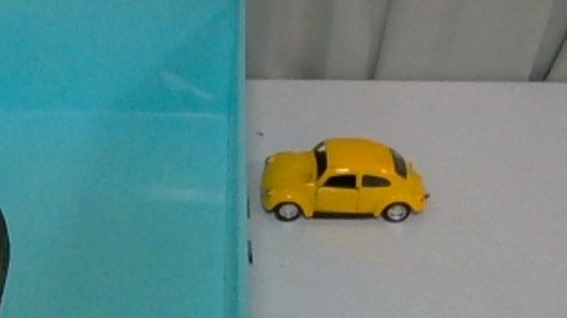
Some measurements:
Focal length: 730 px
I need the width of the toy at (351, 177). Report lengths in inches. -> 1.9
